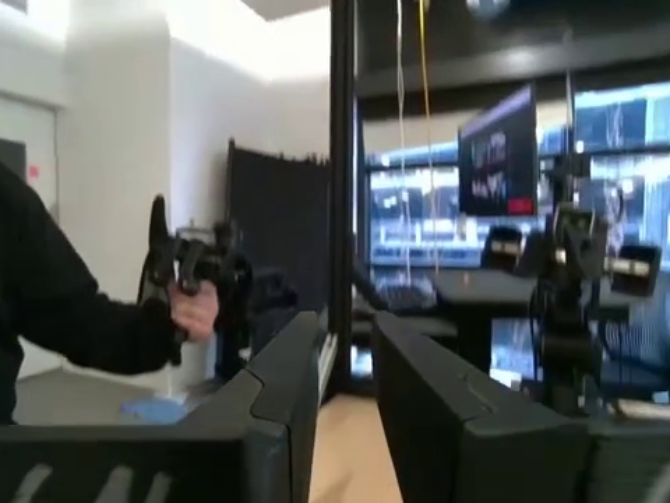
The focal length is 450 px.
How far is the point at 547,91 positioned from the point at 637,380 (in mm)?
2204

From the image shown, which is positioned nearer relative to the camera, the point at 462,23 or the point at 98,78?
the point at 98,78

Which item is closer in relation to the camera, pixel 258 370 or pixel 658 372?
pixel 258 370

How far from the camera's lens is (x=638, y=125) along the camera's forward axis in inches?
137.44

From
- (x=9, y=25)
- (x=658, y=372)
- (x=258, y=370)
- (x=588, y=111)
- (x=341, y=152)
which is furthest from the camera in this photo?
(x=588, y=111)

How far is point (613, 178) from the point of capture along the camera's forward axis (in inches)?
140.48

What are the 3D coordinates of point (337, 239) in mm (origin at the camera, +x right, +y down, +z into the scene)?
(2, -21, 819)

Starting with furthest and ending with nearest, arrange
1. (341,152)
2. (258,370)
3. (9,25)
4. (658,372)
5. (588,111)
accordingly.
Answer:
(588,111)
(9,25)
(658,372)
(341,152)
(258,370)

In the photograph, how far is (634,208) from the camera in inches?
139.20

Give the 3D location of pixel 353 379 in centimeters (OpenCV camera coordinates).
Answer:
(3.4, 23.7, 84.2)

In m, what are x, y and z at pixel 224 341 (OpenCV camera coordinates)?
(-0.237, 0.192, 0.950)

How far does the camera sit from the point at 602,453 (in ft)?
0.122

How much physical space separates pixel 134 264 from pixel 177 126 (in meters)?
1.020

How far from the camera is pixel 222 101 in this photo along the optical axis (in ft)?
11.107

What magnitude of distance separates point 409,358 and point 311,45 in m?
3.971

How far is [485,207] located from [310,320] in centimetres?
141.4

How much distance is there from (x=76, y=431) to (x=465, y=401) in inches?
1.98

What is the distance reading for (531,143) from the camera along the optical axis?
1.152m

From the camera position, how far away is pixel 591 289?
0.596 metres

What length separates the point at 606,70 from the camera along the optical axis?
3455mm

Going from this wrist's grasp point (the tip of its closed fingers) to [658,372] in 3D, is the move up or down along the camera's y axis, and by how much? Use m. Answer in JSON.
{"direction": "down", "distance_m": 0.635}

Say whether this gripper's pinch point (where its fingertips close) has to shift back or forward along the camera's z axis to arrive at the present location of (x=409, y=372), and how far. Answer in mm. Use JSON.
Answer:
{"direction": "back", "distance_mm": 30}

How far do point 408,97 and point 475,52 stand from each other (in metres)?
0.603

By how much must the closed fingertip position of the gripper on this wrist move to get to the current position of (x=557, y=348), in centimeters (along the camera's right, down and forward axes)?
(31.9, 12.2, 56.6)

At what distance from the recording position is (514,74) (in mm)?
3563

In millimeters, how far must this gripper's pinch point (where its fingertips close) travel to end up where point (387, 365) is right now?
19

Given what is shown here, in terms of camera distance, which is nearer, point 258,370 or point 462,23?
point 258,370
